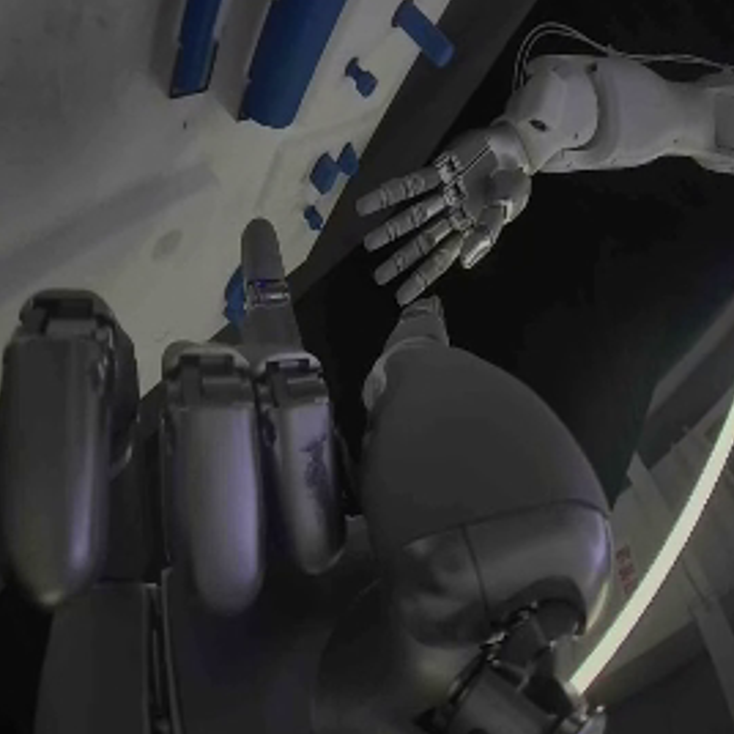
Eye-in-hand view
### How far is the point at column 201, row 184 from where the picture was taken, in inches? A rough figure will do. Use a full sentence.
The camera is separated from the point at column 201, row 184 by 7 inches.

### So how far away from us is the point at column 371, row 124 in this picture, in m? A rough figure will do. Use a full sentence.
The point at column 371, row 124 is at a depth of 0.34 metres.

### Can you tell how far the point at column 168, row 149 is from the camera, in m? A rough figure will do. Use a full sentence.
The camera sees the point at column 168, row 149 at a depth of 0.15 metres.

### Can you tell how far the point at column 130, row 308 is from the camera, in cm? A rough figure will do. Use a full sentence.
In this image, the depth of the point at column 130, row 308 is roughly 19 centimetres.

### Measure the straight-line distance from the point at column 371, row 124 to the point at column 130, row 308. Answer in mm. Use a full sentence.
A straight line from the point at column 371, row 124 to the point at column 130, row 308 would be 271 millimetres long.

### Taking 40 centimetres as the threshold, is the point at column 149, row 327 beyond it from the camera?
no

